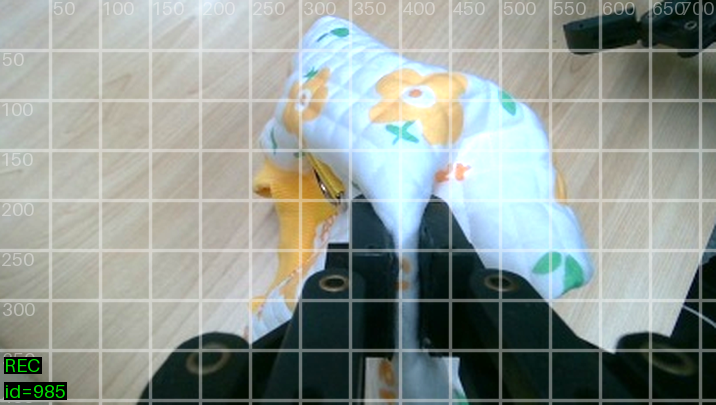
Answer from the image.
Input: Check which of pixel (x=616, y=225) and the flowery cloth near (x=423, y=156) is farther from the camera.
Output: I think pixel (x=616, y=225).
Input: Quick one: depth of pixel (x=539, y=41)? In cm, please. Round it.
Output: Maybe 31 centimetres.
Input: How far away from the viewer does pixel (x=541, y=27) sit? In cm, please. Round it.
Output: Looks like 31 centimetres.
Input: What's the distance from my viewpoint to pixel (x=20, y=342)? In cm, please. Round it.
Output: Roughly 22 centimetres.
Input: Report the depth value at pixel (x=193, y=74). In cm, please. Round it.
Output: It's roughly 29 centimetres from the lens.
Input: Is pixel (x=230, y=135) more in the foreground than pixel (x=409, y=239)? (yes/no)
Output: no
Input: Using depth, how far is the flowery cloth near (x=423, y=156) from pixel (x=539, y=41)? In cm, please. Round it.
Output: 28 centimetres or so.
